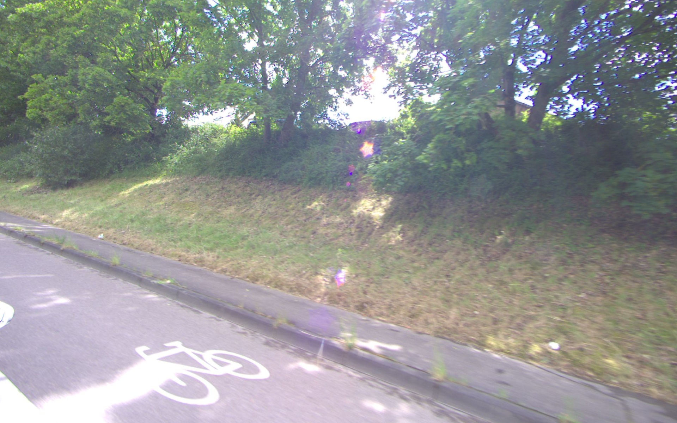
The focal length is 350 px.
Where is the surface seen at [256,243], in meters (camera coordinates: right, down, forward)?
(-2.01, 0.52, 8.32)

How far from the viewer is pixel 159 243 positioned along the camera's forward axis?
8786 millimetres

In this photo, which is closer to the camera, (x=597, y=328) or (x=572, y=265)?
(x=597, y=328)

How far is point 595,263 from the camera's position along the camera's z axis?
6.13 meters

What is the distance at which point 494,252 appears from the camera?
7.06 m

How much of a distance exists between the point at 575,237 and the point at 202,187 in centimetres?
1194

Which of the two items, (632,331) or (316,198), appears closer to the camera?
(632,331)

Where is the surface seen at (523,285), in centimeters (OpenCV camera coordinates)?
(299, 102, 569)

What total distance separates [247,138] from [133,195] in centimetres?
562

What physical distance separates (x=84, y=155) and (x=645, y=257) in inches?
826

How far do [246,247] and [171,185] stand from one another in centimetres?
795

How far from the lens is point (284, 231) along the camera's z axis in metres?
9.00

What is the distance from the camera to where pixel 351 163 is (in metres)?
12.1

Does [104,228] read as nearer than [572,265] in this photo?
No

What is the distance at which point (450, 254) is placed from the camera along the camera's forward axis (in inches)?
281

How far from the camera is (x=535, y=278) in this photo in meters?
5.87

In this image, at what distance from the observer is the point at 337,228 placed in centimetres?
876

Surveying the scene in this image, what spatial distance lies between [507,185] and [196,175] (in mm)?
12039

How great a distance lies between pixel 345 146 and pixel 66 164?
13.4m

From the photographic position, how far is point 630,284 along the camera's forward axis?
5458mm

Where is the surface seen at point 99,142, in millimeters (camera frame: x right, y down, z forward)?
(-14706, -4598, 21311)

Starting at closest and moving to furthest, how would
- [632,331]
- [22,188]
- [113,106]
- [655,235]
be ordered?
[632,331] < [655,235] < [113,106] < [22,188]

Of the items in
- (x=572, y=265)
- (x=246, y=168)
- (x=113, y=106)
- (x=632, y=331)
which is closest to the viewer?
(x=632, y=331)
